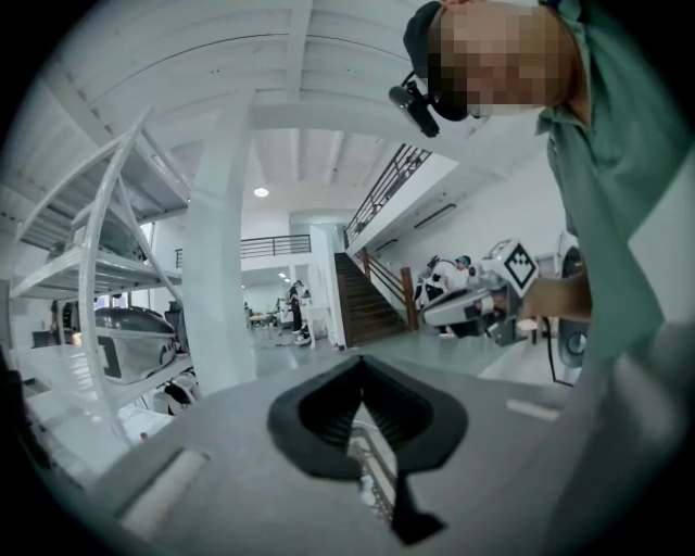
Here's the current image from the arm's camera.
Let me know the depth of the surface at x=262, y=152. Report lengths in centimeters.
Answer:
Around 373.3 cm.
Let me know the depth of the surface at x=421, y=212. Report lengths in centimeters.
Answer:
Around 357.1 cm.
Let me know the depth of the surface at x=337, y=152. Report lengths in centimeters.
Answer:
Around 436.8 cm.
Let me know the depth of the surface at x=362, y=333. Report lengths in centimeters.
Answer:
Around 294.2 cm.
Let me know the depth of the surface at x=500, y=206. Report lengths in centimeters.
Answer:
Around 219.3 cm.
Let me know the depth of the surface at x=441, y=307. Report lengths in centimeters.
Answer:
Around 23.2 cm.
